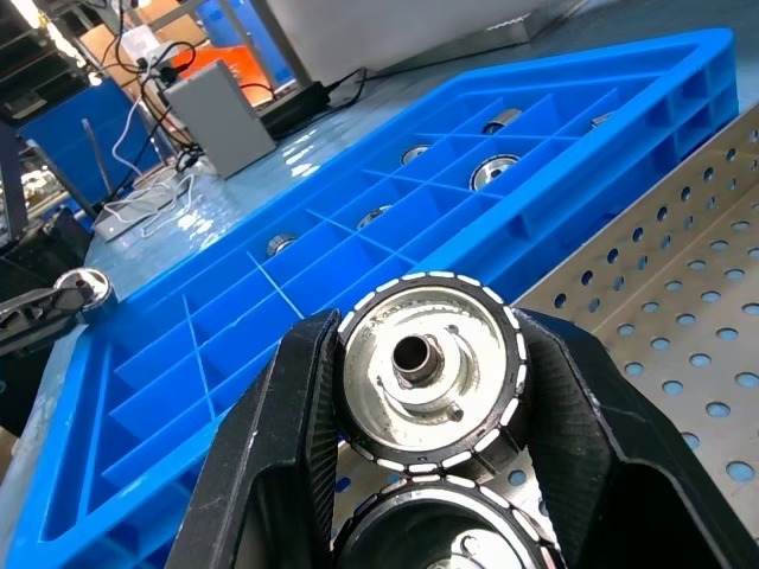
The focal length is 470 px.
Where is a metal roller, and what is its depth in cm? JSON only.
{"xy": [433, 388], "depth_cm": 7.7}
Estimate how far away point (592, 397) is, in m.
0.063
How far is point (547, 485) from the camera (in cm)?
7.6
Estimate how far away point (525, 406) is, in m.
0.077
